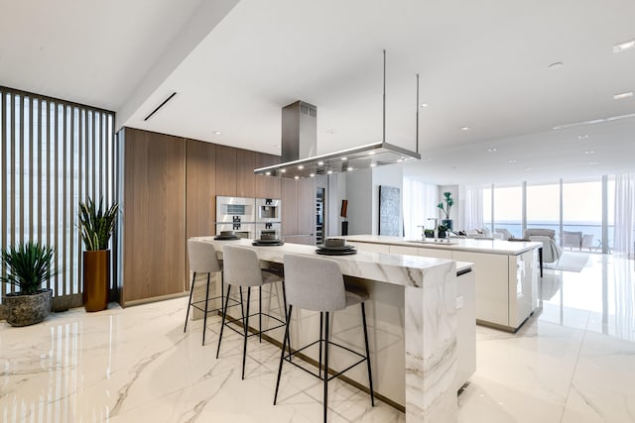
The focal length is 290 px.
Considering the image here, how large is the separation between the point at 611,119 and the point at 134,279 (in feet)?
20.9

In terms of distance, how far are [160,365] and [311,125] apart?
8.63 feet

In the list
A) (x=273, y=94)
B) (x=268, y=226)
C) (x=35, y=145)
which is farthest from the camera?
(x=268, y=226)

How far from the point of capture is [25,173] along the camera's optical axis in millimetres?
3539

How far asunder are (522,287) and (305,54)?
3.13 metres

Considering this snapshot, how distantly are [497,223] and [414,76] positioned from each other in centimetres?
1261

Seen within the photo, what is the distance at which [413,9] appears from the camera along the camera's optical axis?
67.7 inches

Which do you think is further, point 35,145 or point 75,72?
point 35,145

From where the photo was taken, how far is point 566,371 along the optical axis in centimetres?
226

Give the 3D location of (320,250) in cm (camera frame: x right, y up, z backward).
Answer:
(2, -28, -212)

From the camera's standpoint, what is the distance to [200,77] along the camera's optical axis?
2.53 metres

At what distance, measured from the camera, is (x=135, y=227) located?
3.96m

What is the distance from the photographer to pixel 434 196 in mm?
13328

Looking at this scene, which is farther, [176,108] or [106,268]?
[106,268]

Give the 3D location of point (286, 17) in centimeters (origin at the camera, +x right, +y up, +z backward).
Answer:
(-19, 117, -178)

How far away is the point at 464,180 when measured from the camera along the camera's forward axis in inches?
444

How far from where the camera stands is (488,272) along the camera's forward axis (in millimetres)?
3084

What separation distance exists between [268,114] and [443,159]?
496cm

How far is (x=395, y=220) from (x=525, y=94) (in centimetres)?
506

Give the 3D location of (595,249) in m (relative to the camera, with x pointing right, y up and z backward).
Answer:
(9.82, -1.33, -10.39)

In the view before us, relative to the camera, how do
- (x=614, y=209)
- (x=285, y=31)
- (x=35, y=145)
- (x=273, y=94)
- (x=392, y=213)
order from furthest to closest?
(x=614, y=209), (x=392, y=213), (x=35, y=145), (x=273, y=94), (x=285, y=31)

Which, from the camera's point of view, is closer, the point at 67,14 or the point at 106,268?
the point at 67,14

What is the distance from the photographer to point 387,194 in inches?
291
